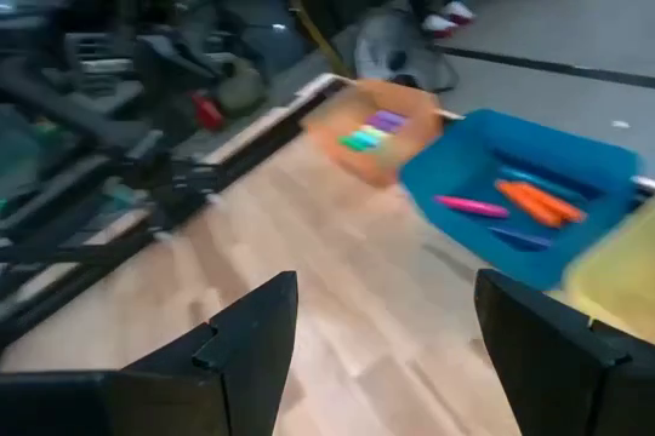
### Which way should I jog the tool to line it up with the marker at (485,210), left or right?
Right.

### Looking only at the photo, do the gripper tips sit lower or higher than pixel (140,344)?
Higher.

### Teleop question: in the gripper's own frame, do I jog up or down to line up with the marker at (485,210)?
Down.

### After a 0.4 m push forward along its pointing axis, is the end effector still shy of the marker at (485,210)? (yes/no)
No.

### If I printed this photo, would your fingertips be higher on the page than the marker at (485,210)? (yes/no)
No.

